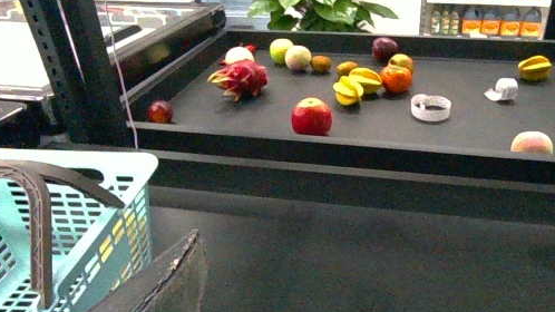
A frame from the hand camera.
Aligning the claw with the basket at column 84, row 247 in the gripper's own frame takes 259 millimetres to the left and 235 millimetres down.
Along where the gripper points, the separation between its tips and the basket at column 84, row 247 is 242 millimetres.
